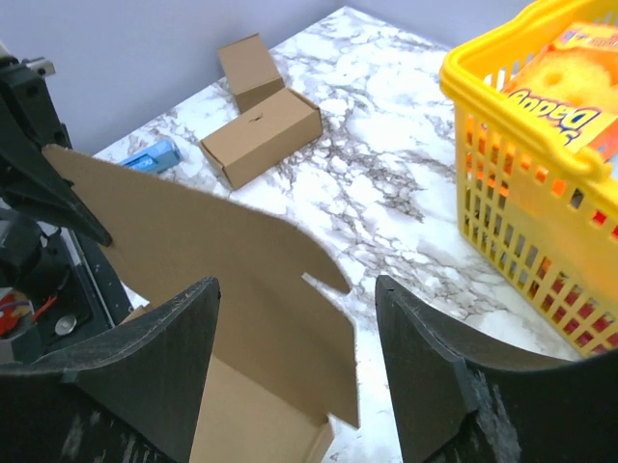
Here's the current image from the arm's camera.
If the image were cropped to keep only x >= width / 2, would the part of the yellow plastic basket at (537, 203) be cut out?
no
Poking the yellow plastic basket at (537, 203) so it moves away from the image's vertical centre line: right or left side?
left
